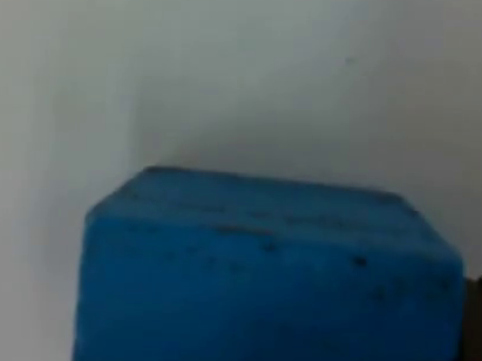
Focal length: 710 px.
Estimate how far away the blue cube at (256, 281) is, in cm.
9.5
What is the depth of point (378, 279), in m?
0.094
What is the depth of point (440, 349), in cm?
9.3
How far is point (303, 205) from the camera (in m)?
0.119
